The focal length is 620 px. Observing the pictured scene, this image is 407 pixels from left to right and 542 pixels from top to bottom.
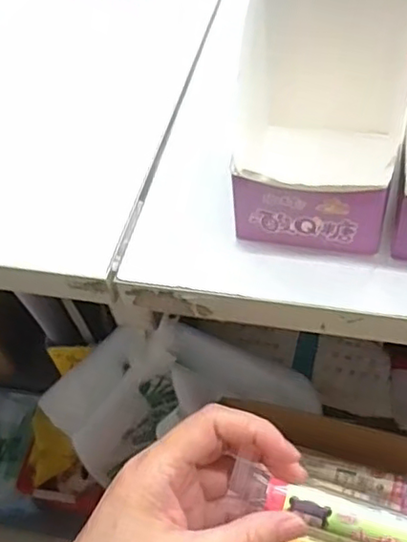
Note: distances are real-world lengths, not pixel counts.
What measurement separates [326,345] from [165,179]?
0.362 m

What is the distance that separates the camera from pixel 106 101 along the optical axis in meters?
0.829

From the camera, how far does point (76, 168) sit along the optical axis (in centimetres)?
84.4

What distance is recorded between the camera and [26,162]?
809 millimetres

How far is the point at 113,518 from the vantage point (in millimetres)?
259

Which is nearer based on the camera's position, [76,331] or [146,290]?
[146,290]

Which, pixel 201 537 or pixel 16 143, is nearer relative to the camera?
pixel 201 537

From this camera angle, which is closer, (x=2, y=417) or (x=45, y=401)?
(x=45, y=401)

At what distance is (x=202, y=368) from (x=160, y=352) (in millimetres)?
60

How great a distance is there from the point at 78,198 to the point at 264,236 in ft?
1.780

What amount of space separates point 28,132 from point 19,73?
6.7 centimetres

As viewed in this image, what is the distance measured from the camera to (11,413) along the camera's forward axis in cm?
110.9

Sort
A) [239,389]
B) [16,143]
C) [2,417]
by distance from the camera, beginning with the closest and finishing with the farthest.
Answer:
[239,389], [16,143], [2,417]

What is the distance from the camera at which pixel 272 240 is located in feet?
1.181

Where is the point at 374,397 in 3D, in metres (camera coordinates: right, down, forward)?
(0.183, 0.136, 0.642)

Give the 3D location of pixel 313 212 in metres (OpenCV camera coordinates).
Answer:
(0.057, -0.030, 0.322)

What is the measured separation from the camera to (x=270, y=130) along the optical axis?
1.332 ft

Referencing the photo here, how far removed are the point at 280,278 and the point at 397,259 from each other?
2.58 inches

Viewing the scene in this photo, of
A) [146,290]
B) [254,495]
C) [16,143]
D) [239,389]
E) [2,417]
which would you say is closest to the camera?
[254,495]

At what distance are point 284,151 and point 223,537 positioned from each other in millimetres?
238

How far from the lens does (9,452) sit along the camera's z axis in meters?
1.083

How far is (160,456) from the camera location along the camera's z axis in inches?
10.64

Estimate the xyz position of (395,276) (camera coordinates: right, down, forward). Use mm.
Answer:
(105, 3, 334)
